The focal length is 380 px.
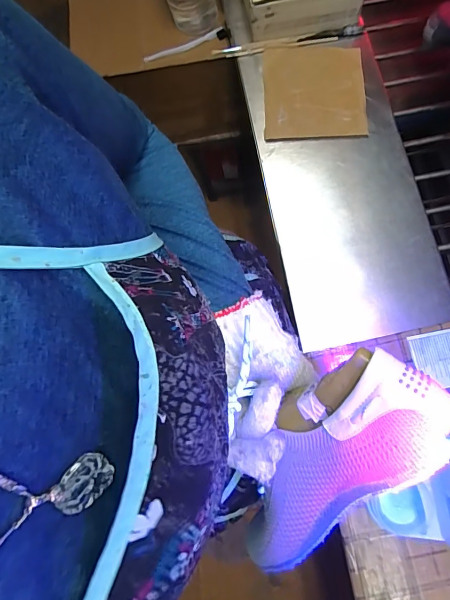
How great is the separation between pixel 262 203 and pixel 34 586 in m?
1.324

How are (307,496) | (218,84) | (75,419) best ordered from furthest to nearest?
(218,84) → (307,496) → (75,419)

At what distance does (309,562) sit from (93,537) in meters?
1.332

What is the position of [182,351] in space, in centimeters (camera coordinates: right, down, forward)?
(-1.6, 2.0, 18.0)

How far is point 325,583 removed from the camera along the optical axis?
1250 mm

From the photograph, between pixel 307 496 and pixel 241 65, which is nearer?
pixel 307 496

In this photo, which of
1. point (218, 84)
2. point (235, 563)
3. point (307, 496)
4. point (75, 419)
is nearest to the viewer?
point (75, 419)

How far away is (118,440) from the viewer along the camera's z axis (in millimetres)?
188

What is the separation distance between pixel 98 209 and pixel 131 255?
0.089ft

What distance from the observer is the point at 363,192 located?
0.566 m

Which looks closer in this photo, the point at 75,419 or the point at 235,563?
the point at 75,419

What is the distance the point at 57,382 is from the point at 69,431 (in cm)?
2.0

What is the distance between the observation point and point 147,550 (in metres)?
0.182

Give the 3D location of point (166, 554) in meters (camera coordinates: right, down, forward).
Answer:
(-0.021, 0.107, 0.188)

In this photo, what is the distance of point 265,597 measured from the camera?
4.220 feet

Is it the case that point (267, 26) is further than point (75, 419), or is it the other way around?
point (267, 26)

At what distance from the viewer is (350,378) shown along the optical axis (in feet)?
0.786

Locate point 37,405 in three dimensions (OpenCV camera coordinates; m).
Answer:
(-0.063, 0.035, 0.152)

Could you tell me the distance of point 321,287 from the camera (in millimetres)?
576

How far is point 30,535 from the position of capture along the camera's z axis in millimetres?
158

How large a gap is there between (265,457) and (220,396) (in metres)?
0.083

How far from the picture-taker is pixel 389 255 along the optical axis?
54.9cm

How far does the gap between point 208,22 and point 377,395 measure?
83.4 centimetres
